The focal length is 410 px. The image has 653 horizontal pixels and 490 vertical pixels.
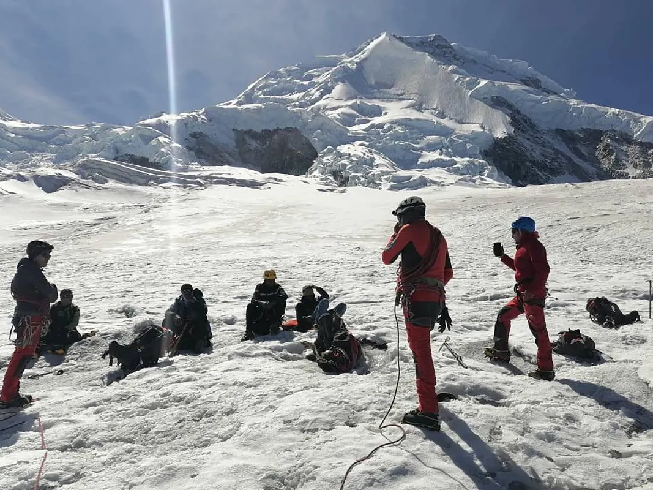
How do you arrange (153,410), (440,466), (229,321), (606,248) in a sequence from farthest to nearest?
(606,248) > (229,321) > (153,410) > (440,466)

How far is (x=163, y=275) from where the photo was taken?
15.1 m

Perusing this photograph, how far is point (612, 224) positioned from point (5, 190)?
52.8m

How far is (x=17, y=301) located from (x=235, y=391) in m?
3.25

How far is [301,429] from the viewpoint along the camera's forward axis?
12.8 ft

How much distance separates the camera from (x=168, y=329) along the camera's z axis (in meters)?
6.87

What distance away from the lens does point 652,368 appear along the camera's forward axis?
5.01m

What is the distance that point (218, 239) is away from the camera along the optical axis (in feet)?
81.6

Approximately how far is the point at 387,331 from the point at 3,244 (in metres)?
27.6

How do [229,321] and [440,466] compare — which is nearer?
[440,466]

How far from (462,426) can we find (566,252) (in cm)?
1608

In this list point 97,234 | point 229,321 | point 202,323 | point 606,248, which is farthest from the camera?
point 97,234

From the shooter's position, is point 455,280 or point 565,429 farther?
point 455,280

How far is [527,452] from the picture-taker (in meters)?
3.54

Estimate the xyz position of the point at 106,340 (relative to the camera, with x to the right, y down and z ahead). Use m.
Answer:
(-3.98, 1.73, 7.49)

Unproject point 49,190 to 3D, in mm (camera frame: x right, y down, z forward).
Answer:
(-31906, -6309, 47920)

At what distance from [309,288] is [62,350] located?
14.4 feet

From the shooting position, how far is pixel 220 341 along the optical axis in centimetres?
741

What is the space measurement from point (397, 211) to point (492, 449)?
2.32 meters

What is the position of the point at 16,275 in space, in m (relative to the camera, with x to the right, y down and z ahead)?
(-4.02, 0.40, 5.39)

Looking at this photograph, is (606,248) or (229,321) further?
(606,248)

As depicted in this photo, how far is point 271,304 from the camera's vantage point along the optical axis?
753 cm

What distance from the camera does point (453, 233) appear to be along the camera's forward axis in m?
24.0
